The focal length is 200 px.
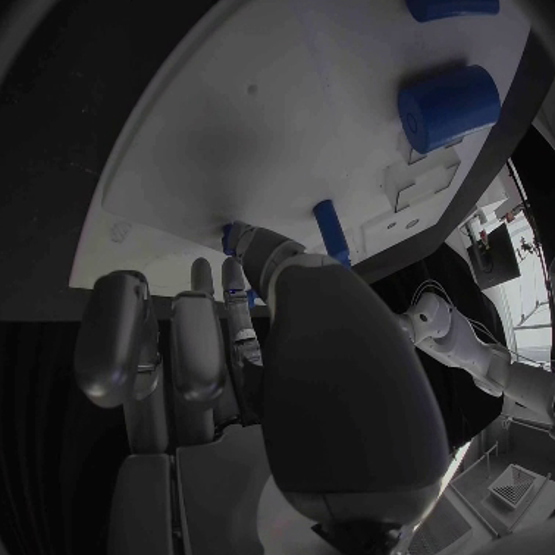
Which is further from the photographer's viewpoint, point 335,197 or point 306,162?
point 335,197

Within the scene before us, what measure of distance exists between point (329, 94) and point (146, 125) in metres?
0.08

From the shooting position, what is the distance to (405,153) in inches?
4.79

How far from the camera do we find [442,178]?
0.14 meters

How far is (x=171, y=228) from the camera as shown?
0.350 feet

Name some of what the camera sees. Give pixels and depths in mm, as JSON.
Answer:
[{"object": "peg", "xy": [329, 228], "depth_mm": 139}]

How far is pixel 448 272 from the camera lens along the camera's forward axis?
105.2cm

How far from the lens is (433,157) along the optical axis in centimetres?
11.9

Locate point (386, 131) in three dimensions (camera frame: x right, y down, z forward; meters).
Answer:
(0.074, -0.082, 0.112)

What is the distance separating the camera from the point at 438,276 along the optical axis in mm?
1058

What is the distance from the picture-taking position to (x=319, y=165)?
11.1cm

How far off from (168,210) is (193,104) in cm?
5.0

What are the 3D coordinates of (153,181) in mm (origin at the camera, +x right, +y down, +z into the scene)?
(-56, -37, 77)

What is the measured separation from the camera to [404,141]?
11.8cm

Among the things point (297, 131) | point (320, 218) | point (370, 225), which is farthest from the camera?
point (370, 225)

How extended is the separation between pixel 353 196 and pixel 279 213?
0.08 m

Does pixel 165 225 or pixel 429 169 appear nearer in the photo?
pixel 165 225

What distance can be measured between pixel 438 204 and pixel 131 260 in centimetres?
37.5
